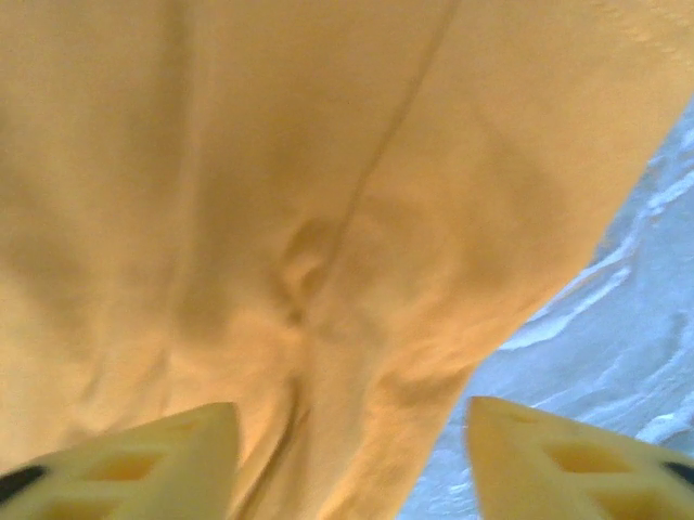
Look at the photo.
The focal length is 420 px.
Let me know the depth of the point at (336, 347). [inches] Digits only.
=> 5.1
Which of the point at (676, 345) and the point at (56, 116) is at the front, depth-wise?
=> point at (56, 116)
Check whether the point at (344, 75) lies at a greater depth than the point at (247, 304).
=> No.
